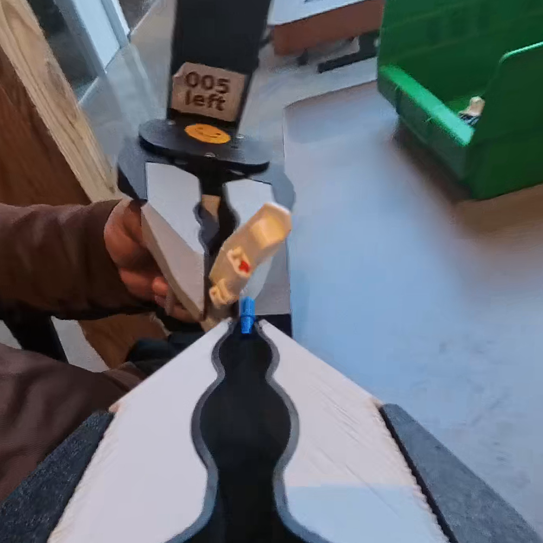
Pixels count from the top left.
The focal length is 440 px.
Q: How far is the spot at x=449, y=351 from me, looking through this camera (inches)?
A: Estimated at 10 in.
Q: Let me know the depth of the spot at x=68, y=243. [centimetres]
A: Somewhere near 35 cm.
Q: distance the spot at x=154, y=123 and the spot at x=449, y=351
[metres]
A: About 0.22 m apart.
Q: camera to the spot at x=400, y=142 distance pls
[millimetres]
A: 474 mm.
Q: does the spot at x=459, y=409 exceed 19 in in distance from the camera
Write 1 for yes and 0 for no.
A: 0
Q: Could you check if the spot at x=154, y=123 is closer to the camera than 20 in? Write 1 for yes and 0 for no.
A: 1
